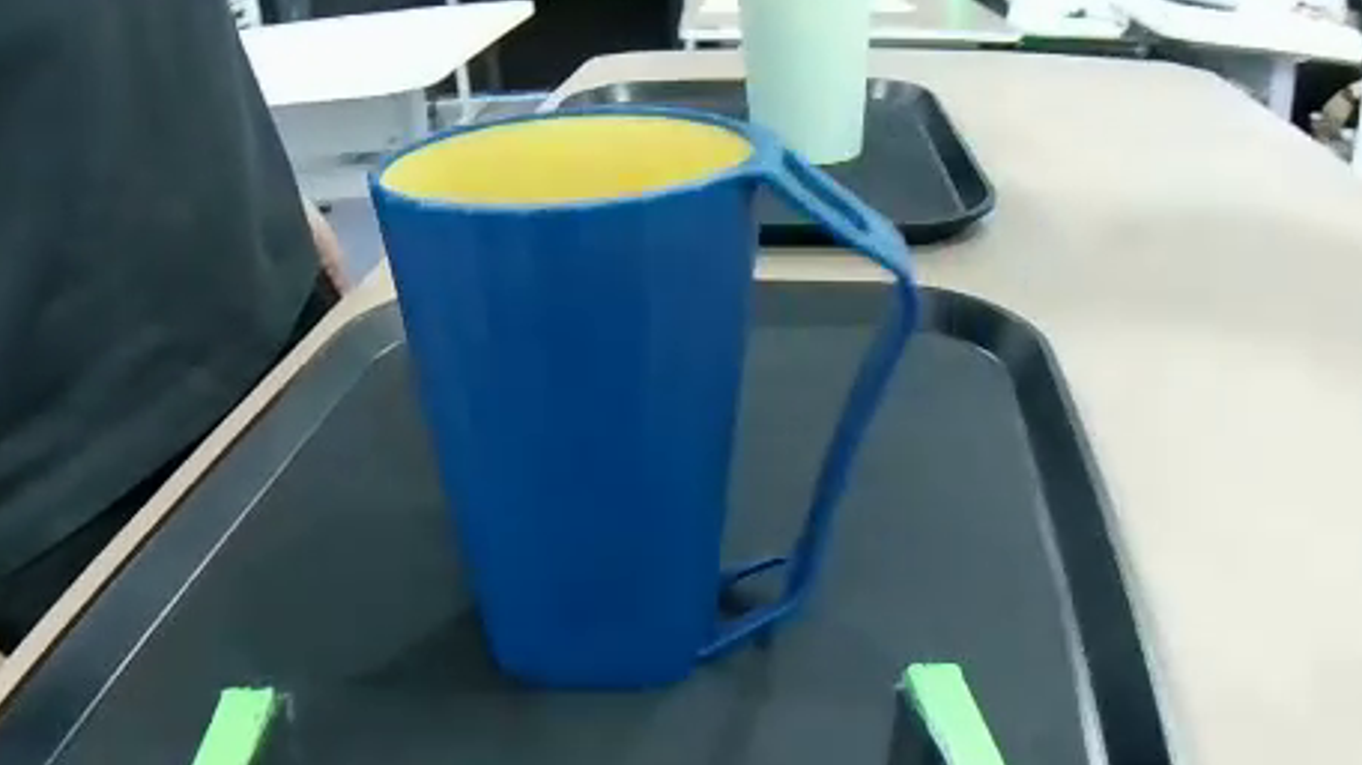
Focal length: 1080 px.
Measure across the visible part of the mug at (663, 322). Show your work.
Actual size: about 12.5 cm
Edges: (610, 110), (743, 640)
Apparent size = sqrt((743 - 610)^2 + (640 - 110)^2) = 546 px
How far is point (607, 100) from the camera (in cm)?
76.4
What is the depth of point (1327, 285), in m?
0.422
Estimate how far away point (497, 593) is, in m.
0.231
